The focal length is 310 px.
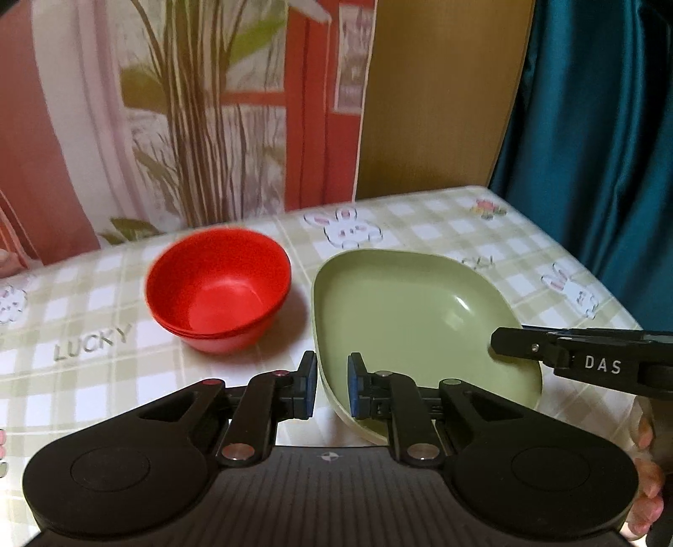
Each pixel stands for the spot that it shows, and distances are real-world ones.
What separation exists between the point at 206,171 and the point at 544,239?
0.490 meters

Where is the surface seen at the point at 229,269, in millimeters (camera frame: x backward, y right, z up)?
(-272, -89, 9)

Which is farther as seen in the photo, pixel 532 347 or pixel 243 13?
pixel 243 13

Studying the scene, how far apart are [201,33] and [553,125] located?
1.758 ft

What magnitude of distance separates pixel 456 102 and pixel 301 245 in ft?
1.063

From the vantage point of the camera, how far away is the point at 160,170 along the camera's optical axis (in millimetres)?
323

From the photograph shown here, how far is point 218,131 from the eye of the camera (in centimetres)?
32.1

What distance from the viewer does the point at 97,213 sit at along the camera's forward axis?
31.9 centimetres

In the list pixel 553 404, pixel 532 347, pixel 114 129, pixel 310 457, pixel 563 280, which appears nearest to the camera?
pixel 310 457

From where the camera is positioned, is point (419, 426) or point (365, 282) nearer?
point (419, 426)

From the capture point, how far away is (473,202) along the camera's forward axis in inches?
18.37

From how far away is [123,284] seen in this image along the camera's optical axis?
279 millimetres

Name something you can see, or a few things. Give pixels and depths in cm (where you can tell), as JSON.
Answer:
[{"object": "teal curtain", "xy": [597, 126]}, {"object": "square green plate", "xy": [403, 320], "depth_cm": 20.5}, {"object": "wooden panel", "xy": [441, 97], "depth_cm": 38.8}]

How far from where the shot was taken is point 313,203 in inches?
17.50

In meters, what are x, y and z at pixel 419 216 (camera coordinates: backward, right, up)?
(-0.414, 0.119, 0.086)

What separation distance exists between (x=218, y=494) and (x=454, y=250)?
36.4 centimetres

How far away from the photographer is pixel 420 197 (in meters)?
0.464

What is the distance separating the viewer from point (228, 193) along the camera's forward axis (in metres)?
0.391
